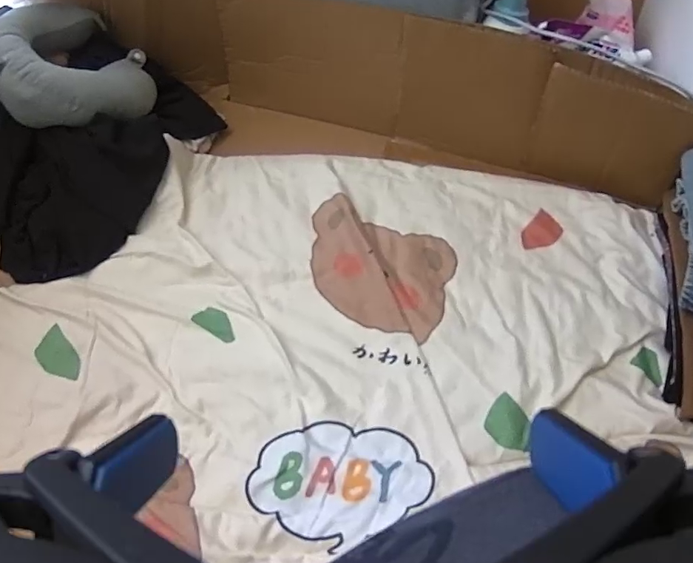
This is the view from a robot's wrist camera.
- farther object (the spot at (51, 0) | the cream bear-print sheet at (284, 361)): spot at (51, 0)
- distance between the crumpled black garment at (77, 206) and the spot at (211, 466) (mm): 379
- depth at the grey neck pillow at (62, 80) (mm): 631
